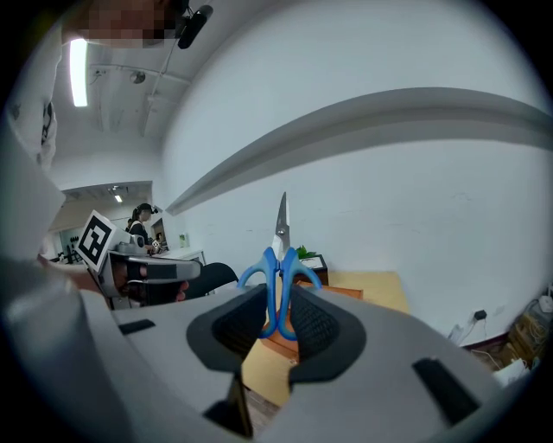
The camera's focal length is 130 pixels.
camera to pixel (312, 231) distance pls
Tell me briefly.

Pixel (312, 231) lies at roughly 71.2 cm from the camera.

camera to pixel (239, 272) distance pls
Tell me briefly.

Pixel (239, 272) lies at roughly 121.5 cm from the camera.

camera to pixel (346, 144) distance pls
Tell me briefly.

Pixel (346, 144) lies at roughly 52.4 cm from the camera.

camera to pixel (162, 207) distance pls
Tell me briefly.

Pixel (162, 207) lies at roughly 236.5 cm from the camera.

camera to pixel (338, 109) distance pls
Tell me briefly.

Pixel (338, 109) lies at roughly 41.5 cm from the camera.

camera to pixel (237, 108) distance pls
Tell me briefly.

Pixel (237, 108) lies at roughly 67.7 cm from the camera.

